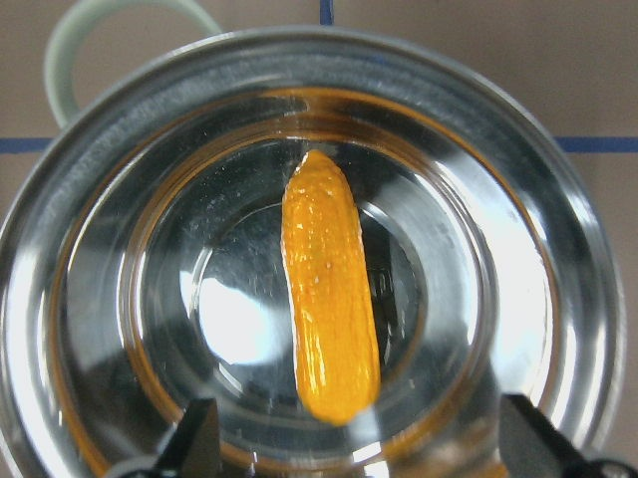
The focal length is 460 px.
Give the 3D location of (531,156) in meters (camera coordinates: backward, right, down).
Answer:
(-0.171, 0.077, -0.029)

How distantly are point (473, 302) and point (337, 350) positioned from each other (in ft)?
0.27

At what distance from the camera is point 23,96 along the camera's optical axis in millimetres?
284

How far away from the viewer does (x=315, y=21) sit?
28.1 centimetres

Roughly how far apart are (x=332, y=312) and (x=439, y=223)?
7.9cm

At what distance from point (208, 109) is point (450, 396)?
0.19m

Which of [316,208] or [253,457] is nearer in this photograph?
[316,208]

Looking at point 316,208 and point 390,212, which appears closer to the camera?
point 316,208

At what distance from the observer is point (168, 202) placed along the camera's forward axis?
0.24m

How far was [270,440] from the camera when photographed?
263 mm

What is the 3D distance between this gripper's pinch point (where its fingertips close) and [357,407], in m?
0.07

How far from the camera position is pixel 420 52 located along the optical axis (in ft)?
0.54

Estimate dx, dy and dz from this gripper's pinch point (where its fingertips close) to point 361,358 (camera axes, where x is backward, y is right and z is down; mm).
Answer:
(-63, 7, -1)

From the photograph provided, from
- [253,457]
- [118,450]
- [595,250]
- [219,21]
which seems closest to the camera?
[595,250]

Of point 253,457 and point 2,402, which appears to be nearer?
point 2,402

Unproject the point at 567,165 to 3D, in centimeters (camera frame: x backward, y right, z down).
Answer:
(-16.7, 8.8, -2.5)

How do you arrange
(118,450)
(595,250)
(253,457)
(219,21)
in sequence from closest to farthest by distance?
(595,250), (118,450), (253,457), (219,21)

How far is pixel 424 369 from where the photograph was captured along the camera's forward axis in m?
0.26

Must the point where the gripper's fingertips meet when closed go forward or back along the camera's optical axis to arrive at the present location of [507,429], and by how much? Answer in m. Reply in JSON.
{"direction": "back", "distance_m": 0.021}

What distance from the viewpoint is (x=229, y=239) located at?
0.870 feet

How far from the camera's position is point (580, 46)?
284 millimetres

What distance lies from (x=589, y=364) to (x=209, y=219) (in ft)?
0.64

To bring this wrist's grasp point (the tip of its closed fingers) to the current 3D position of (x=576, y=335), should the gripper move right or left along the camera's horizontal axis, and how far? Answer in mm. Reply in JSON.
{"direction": "right", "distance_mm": 88}

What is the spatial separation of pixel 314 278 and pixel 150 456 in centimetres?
11.4

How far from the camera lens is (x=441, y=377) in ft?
0.83

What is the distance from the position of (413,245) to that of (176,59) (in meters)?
0.16

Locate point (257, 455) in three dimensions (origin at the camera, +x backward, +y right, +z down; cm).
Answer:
(-25.7, -3.8, 12.3)
